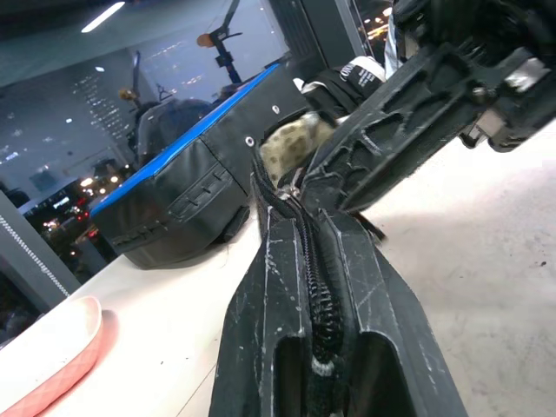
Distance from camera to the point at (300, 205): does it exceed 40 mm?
yes
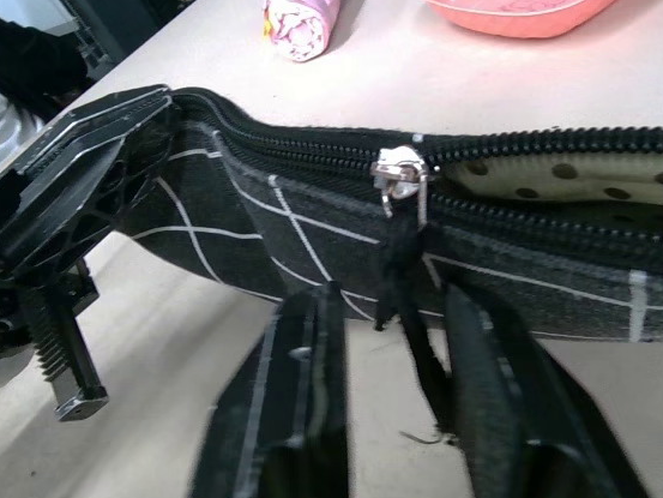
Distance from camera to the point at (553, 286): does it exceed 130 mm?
no
